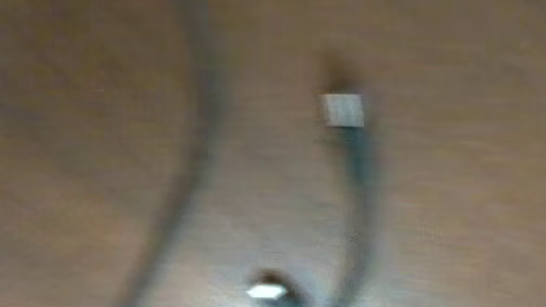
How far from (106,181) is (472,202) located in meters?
0.152

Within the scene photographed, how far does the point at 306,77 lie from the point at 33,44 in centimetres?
8.9

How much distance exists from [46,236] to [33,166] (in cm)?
2.6

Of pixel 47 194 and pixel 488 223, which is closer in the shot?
pixel 47 194

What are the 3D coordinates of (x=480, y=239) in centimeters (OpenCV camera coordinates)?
(9.6, 4.0, 23.6)

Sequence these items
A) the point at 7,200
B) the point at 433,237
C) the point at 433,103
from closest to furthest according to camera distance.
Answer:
the point at 7,200, the point at 433,103, the point at 433,237

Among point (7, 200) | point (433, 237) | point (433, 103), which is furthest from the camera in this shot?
point (433, 237)

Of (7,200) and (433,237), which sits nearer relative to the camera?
(7,200)

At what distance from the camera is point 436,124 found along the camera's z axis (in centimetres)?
21.1

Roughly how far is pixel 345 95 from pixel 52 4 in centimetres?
10.1

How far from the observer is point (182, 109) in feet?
0.611

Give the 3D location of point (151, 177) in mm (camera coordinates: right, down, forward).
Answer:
(-43, 9, 192)

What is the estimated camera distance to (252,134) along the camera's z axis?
195 millimetres

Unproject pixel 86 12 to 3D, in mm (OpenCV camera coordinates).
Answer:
(-57, -44, 170)

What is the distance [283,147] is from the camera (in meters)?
0.199

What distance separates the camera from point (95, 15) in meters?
0.170

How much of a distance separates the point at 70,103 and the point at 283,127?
7.2cm

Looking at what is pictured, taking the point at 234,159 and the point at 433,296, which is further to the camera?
the point at 433,296

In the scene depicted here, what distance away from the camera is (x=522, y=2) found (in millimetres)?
201

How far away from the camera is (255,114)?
0.193 meters

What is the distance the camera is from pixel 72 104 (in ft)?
0.584

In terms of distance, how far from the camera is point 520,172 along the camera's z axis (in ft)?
0.749

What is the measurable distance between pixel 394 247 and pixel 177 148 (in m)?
0.103
